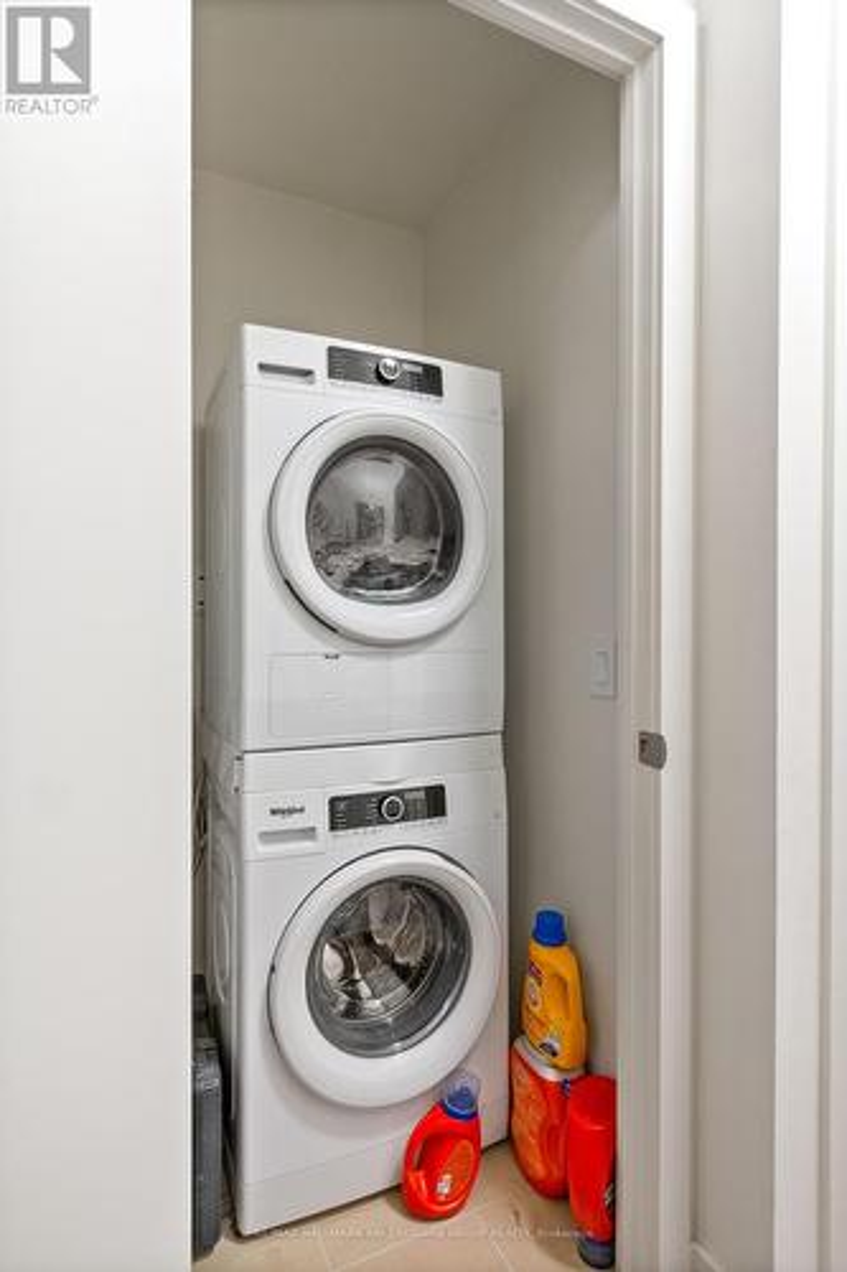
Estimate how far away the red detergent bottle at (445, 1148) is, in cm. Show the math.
Endpoints: (461, 1075), (436, 1221)
Real size ~ 30.1 cm
Size in the image = sqrt((461 - 436)**2 + (1221 - 1075)**2) = 148 px
Focal length ~ 700 px
Distance = focal length * real size / size in the image = 700 * 30.1 / 148 = 142.4 cm
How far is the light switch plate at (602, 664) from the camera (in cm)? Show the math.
Endpoints: (603, 637), (603, 698)
Real size ~ 13.4 cm
Size in the image = 698 - 637 = 61 px
Distance = focal length * real size / size in the image = 700 * 13.4 / 61 = 153.8 cm
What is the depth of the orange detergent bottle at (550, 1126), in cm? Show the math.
Endpoints: (520, 1035), (560, 1198)
Real size ~ 35.4 cm
Size in the image = sqrt((560 - 520)**2 + (1198 - 1035)**2) = 168 px
Distance = focal length * real size / size in the image = 700 * 35.4 / 168 = 147.5 cm
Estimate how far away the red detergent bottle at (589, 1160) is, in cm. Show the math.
Endpoints: (593, 1073), (592, 1267)
Real size ~ 36.2 cm
Size in the image = sqrt((593 - 592)**2 + (1267 - 1073)**2) = 194 px
Distance = focal length * real size / size in the image = 700 * 36.2 / 194 = 130.6 cm
